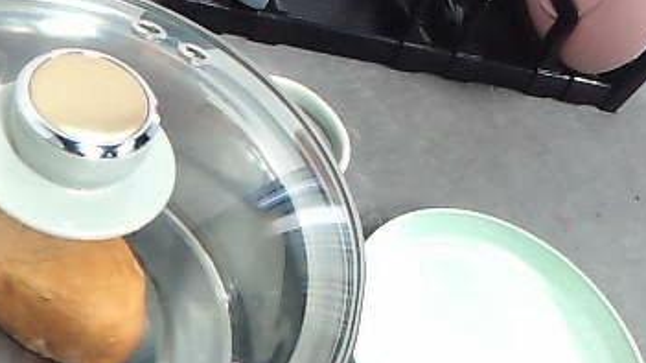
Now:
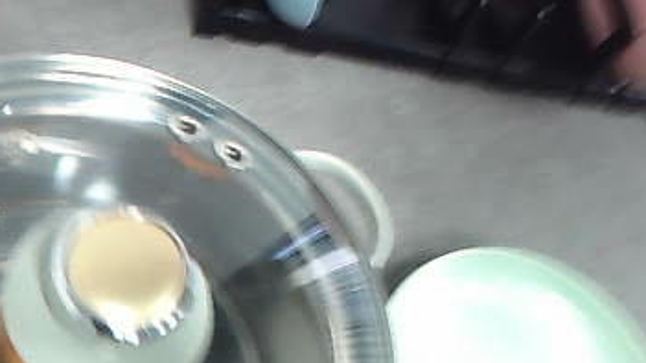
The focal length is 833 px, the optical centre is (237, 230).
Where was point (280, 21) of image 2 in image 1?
[239, 2]
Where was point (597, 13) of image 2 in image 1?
[542, 6]
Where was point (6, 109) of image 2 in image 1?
out of view
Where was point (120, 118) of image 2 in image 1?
[82, 34]
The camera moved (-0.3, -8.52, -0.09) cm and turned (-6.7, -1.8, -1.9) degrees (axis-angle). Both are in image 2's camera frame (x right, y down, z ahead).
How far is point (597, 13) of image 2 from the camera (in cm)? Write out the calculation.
In image 1: (542, 6)
Lens distortion: small
Corrected for the turn = (542, 6) rotated by (6.7, 1.8, 1.9) degrees = (594, -95)
Parallax in y = -95 - 13 = -108 px
Pixels from centre = -95 - 230 = -325 px
Depth = (focal length * move down - pixels from centre * move ahead) / parallax = (833 * (-8.52) - (-325) * (-0.09)) / (-108) = (-7097.16 - 29.25) / (-108) = -7126.41 / (-108) = 66.0 cm
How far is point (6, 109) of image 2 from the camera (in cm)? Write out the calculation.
In image 1: out of view, so can't triangulate
Depth ~ 35.5 cm
